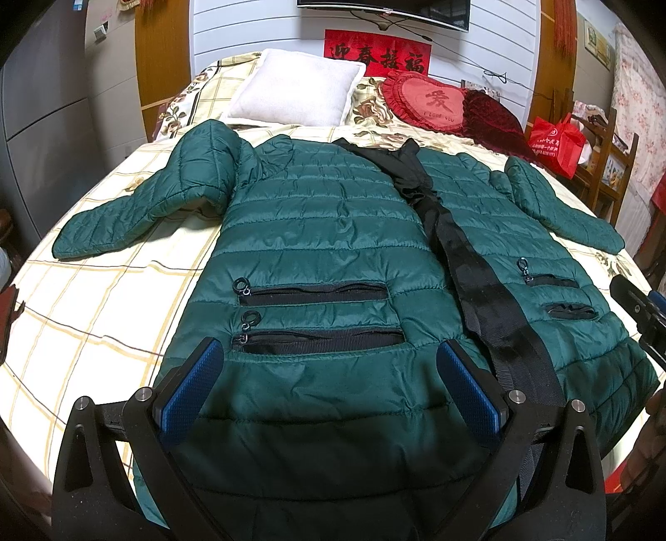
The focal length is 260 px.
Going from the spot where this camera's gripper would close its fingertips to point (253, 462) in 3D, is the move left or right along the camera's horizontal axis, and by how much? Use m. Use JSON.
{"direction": "left", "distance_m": 0.039}

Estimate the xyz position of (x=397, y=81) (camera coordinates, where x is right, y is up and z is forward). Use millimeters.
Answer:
(293, 831, 855)

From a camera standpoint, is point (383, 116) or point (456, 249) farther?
point (383, 116)

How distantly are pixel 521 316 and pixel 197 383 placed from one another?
21.1 cm

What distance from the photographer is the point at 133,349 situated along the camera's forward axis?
0.16 metres

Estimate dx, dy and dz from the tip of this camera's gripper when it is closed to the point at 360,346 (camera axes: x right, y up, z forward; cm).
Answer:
(2.0, -1.1, 2.7)

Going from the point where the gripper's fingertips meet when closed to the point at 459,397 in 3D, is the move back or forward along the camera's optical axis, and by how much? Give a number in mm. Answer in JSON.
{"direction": "back", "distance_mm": 45}

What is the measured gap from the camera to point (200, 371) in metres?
0.09

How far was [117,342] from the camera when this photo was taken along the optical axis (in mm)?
164

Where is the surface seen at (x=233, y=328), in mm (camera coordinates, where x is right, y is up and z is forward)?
(-67, -38, 167)

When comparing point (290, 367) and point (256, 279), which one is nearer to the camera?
point (290, 367)

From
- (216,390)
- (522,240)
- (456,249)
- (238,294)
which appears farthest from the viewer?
(522,240)

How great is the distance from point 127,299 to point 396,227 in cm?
28.4

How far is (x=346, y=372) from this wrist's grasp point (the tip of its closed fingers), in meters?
0.03

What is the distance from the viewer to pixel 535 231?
280 mm

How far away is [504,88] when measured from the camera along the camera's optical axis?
818mm

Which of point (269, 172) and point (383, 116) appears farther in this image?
point (383, 116)

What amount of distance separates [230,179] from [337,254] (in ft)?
0.56

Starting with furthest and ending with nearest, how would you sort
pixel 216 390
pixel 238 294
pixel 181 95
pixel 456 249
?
pixel 181 95 → pixel 456 249 → pixel 238 294 → pixel 216 390

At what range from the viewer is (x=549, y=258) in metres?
0.24

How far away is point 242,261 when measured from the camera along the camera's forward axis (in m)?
0.21

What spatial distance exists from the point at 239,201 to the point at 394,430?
0.28 metres

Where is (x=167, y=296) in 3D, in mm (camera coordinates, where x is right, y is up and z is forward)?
(-153, -21, 206)

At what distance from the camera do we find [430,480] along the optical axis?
9.6 cm

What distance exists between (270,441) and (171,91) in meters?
1.39

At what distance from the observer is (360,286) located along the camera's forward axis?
194 mm

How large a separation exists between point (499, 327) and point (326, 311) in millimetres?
125
